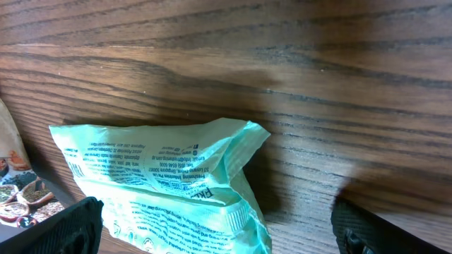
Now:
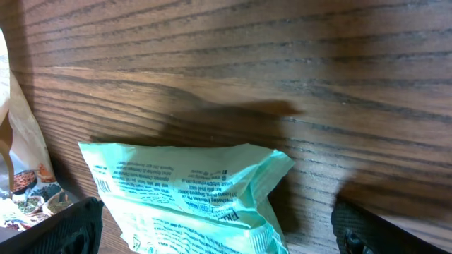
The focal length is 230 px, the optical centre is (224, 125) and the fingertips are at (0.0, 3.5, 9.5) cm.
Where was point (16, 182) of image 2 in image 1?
out of view
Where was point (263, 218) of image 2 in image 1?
[238, 194]
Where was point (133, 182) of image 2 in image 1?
[104, 163]
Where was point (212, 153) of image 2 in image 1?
[186, 130]
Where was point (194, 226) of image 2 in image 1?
[170, 207]
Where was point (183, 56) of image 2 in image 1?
[152, 25]
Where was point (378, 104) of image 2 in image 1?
[358, 70]
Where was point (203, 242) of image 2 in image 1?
[180, 223]
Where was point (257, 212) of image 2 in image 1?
[231, 187]
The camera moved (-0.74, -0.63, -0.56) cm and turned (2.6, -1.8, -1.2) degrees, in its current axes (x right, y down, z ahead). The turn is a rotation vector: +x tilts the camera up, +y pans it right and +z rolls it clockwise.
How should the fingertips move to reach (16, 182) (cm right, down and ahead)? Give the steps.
In image 1: out of view, so can't triangulate
Depth by eye ≈ 14.8 cm
Right of the camera = (x - centre x) * depth / focal length = (16 - 224) * 14.8 / 230 = -13.4 cm
Down from the camera = (y - centre y) * depth / focal length = (182 - 125) * 14.8 / 230 = 3.7 cm
From the fingertips = (right, down, depth) - fingertips = (-13.4, 3.7, 14.8) - (0.0, 3.5, 9.5) = (-13.4, 0.2, 5.3) cm
Between the fingers? no
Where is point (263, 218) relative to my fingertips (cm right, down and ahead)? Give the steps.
In image 1: (238, 194)
Lens distortion: small
Without the rotation = (238, 194) rotated by (-2.6, 1.8, 1.2) degrees = (244, 206)
Disparity in x = 244 - 263 = -19 px
Pixels from centre = 244 - 224 = 20 px
Depth = (focal length * move right - pixels from centre * move ahead) / disparity = (230 * (-0.74) - 20 * (-0.56)) / (-19) = (-170.2 - (-11.2)) / (-19) = -159 / (-19) = 8.4 cm
Right of the camera = (x - centre x) * depth / focal length = (263 - 224) * 8.4 / 230 = 1.4 cm
Down from the camera = (y - centre y) * depth / focal length = (218 - 125) * 8.4 / 230 = 3.4 cm
From the fingertips = (right, down, depth) - fingertips = (1.4, 3.4, 8.4) - (0.0, 3.5, 9.5) = (1.4, -0.1, -1.1) cm
Between the fingers? yes
